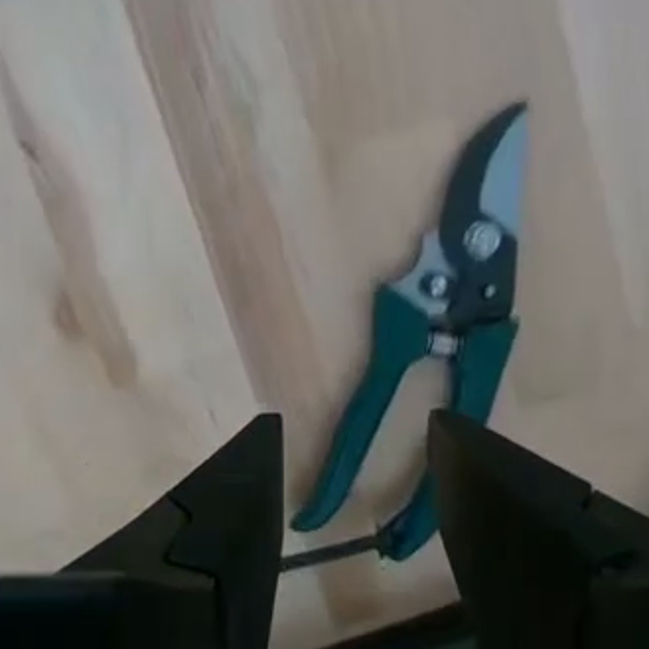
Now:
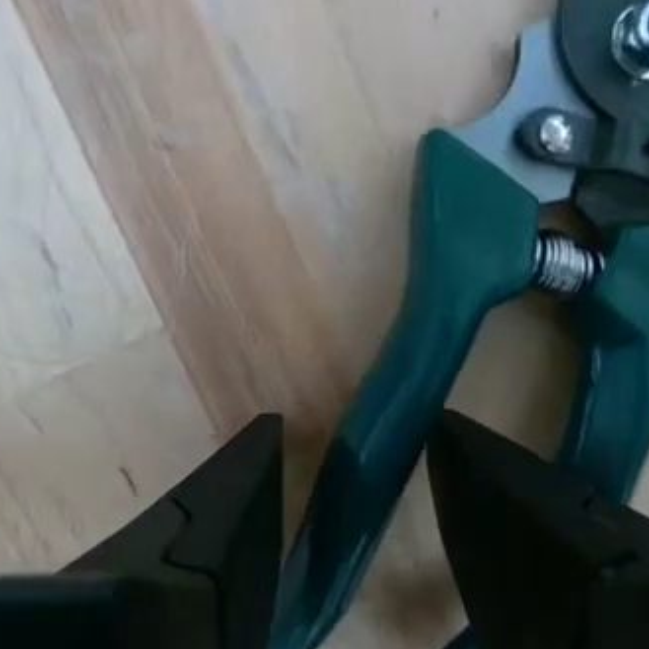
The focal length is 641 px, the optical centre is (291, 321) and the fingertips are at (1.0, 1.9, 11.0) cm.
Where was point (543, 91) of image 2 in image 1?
[434, 263]
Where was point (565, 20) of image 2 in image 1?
[444, 228]
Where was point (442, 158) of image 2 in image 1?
[384, 298]
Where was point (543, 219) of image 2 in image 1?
[433, 321]
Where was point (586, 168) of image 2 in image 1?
[454, 300]
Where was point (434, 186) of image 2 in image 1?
[380, 310]
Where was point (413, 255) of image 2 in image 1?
[371, 340]
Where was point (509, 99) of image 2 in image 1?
[417, 267]
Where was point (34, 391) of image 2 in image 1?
[172, 369]
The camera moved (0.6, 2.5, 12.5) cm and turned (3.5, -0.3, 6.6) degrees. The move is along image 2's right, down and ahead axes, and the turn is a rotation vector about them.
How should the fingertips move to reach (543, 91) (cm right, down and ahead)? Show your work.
In image 1: (434, 263)
Lens distortion: small
Without the rotation = (434, 263) rotated by (-3.5, 0.3, -6.6) degrees = (432, 286)
Parallax in y = 286 - 91 = 195 px
Pixels from centre = 286 - 321 = -35 px
Depth = (focal length × move down - pixels from centre × move ahead) / parallax = (641 × 2.5 - (-35) × 12.5) / 195 = (1602.5 - (-437.5)) / 195 = 2040 / 195 = 10.5 cm
Right of the camera = (x - centre x) × depth / focal length = (543 - 291) × 10.5 / 641 = 4.1 cm
Down from the camera = (y - centre y) × depth / focal length = (91 - 321) × 10.5 / 641 = -3.8 cm
From the fingertips = (right, down, depth) - fingertips = (4.1, -3.8, 10.5) - (1.0, 1.9, 11.0) = (3.1, -5.7, -0.5) cm
Between the fingers? no
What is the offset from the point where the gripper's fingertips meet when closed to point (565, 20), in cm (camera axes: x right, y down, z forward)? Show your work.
In image 1: (444, 228)
Lens distortion: small
Without the rotation = (444, 228) rotated by (-3.5, 0.3, -6.6) degrees = (437, 251)
Parallax in y = 251 - 20 = 231 px
Pixels from centre = 251 - 321 = -70 px
Depth = (focal length × move down - pixels from centre × move ahead) / parallax = (641 × 2.5 - (-70) × 12.5) / 231 = (1602.5 - (-875)) / 231 = 2477.5 / 231 = 10.7 cm
Right of the camera = (x - centre x) × depth / focal length = (565 - 291) × 10.7 / 641 = 4.6 cm
Down from the camera = (y - centre y) × depth / focal length = (20 - 321) × 10.7 / 641 = -5.0 cm
From the fingertips = (right, down, depth) - fingertips = (4.6, -5.0, 10.7) - (1.0, 1.9, 11.0) = (3.6, -6.9, -0.3) cm
Between the fingers? no
